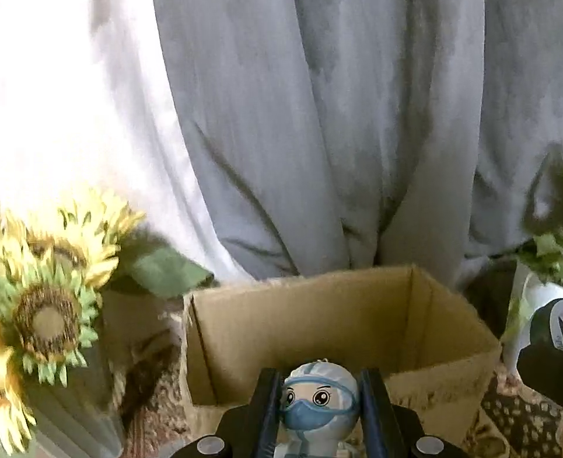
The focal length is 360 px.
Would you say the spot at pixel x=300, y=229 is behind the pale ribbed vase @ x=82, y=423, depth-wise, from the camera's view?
Yes
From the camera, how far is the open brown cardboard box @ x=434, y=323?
The distance from the camera to the open brown cardboard box @ x=434, y=323 is 31.6 cm.
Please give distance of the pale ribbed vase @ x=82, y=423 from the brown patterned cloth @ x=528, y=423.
As the crow flies, the pale ribbed vase @ x=82, y=423 to the brown patterned cloth @ x=528, y=423 is 46.5 cm.
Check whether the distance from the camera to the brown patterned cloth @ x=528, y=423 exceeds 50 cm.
No
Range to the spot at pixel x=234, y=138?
Looking through the camera, the spot at pixel x=234, y=138 is about 35.1 cm away.
